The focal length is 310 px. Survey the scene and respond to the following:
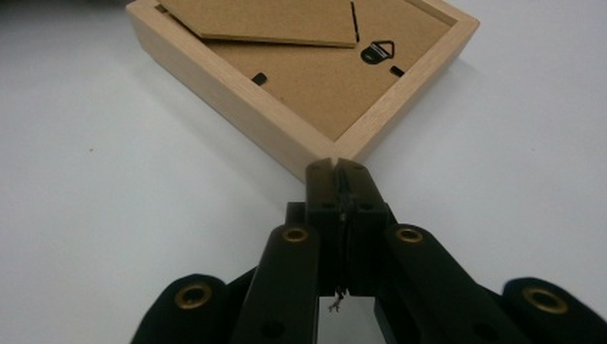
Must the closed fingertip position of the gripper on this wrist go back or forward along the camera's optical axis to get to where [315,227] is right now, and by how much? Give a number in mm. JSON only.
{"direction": "back", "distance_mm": 37}

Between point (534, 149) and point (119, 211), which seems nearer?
point (119, 211)

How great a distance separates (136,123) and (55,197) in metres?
0.043

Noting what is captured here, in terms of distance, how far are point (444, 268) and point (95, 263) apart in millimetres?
116

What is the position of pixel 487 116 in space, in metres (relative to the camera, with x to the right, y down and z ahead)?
(0.099, -0.029, 0.166)

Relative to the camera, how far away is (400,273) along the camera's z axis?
0.062m

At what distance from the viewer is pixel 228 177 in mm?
134

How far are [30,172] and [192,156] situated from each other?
0.210 ft

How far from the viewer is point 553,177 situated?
151 millimetres

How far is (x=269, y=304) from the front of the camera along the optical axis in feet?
0.170

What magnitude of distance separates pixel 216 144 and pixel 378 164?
0.245 feet

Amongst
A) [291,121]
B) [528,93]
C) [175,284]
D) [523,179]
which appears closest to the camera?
[175,284]

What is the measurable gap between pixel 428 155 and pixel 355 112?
1.87 inches

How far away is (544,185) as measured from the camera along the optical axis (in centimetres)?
14.8

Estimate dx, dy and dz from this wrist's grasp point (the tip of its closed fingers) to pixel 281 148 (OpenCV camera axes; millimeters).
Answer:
(-17, -15, 1)

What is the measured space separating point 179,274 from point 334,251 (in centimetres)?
6.6

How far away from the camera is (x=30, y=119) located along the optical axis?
0.138 meters

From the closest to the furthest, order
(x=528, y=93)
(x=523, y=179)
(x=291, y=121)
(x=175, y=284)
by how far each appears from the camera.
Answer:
(x=175, y=284)
(x=291, y=121)
(x=523, y=179)
(x=528, y=93)

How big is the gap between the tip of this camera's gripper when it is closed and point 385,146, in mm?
52

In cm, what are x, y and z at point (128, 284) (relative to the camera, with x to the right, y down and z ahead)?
(-6.2, 4.0, 10.9)

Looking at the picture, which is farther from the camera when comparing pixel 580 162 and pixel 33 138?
pixel 580 162

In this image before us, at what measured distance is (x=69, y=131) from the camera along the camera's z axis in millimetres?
137

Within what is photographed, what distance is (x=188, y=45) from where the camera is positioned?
4.77 inches

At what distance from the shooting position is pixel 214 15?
0.136 meters

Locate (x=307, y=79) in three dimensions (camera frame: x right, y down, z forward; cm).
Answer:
(0.2, -4.0, 13.4)

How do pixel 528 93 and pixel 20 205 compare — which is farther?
pixel 528 93

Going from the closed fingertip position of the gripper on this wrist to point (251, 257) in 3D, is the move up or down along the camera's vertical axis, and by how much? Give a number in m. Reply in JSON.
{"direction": "down", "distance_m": 0.026}
